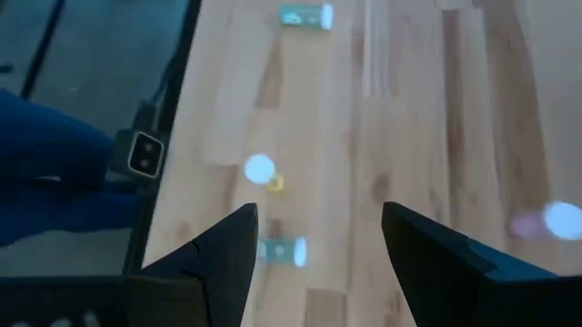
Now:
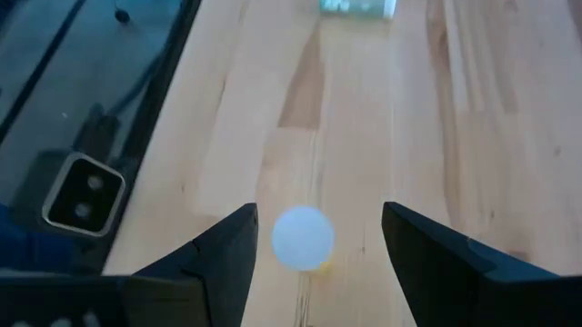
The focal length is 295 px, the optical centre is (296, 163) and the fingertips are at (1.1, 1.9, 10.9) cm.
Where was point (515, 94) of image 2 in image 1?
[399, 85]
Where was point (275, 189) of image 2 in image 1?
[253, 147]
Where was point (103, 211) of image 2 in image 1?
[154, 163]
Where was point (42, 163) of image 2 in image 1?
[121, 137]
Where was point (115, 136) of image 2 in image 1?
[154, 118]
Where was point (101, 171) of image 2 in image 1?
[151, 140]
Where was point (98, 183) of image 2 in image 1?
[150, 147]
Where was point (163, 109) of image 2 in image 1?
[181, 97]
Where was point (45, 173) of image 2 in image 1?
[124, 143]
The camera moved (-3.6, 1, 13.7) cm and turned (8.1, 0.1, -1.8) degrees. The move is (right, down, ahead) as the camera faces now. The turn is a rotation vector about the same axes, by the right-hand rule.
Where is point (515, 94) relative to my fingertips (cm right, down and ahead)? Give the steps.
Match in image 1: (399, 85)
Lens distortion: small
Corrected for the turn = (399, 85) rotated by (-8.1, -0.1, 1.8) degrees = (397, 131)
Disparity in x = 397 - 515 = -118 px
Pixels from centre = 397 - 296 = 101 px
Depth = (focal length * move right - pixels from centre * move ahead) / disparity = (295 * (-3.6) - 101 * 13.7) / (-118) = (-1062 - 1383.7) / (-118) = -2445.7 / (-118) = 20.7 cm
Right of the camera = (x - centre x) * depth / focal length = (515 - 296) * 20.7 / 295 = 15.4 cm
Down from the camera = (y - centre y) * depth / focal length = (94 - 163) * 20.7 / 295 = -4.8 cm
From the fingertips = (right, down, depth) - fingertips = (15.4, -4.8, 20.7) - (1.1, 1.9, 10.9) = (14.3, -6.7, 9.8) cm
If I closed now, would that point be between the fingertips? no
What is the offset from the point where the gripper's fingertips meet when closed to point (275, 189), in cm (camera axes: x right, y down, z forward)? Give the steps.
Match in image 1: (253, 147)
Lens distortion: small
Corrected for the turn = (253, 147) rotated by (-8.1, -0.1, 1.8) degrees = (252, 187)
Disparity in x = 252 - 275 = -23 px
Pixels from centre = 252 - 296 = -44 px
Depth = (focal length * move right - pixels from centre * move ahead) / disparity = (295 * (-3.6) - (-44) * 13.7) / (-23) = (-1062 - (-602.8)) / (-23) = -459.2 / (-23) = 20.0 cm
Right of the camera = (x - centre x) * depth / focal length = (275 - 296) * 20.0 / 295 = -1.4 cm
Down from the camera = (y - centre y) * depth / focal length = (189 - 163) * 20.0 / 295 = 1.8 cm
From the fingertips = (right, down, depth) - fingertips = (-1.4, 1.8, 20.0) - (1.1, 1.9, 10.9) = (-2.5, -0.1, 9.1) cm
If I closed now, would that point be between the fingertips? no
